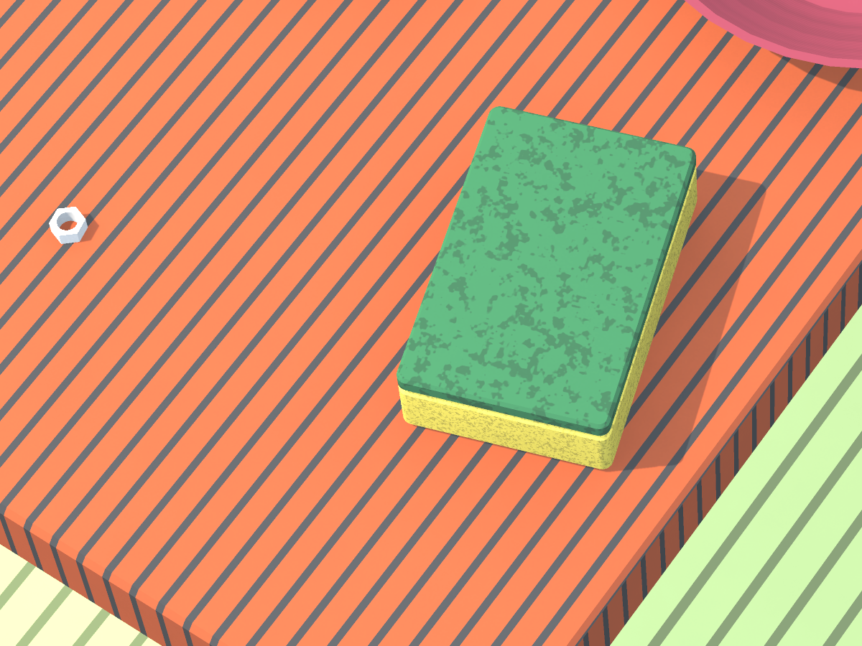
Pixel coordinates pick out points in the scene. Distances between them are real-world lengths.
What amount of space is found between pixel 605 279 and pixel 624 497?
6.3 cm

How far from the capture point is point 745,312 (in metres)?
1.159

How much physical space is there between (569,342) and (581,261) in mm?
27

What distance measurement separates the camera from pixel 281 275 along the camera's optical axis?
1178 millimetres

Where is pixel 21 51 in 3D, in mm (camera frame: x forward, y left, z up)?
(1225, 127, 85)

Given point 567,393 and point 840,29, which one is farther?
point 840,29

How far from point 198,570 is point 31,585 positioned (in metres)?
0.931

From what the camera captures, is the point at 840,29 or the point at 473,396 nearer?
the point at 473,396

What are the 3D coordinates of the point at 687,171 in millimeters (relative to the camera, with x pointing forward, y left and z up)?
(1153, -75, 44)

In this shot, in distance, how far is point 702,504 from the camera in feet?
3.769

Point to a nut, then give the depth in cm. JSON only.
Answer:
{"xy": [64, 217], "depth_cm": 119.0}

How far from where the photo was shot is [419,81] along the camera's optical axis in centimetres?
120.9

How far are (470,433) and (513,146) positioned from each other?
88 mm

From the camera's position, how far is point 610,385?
1119 mm

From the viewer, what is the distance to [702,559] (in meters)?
2.027

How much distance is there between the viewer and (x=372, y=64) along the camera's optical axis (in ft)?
3.981

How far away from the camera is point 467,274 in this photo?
3.744ft
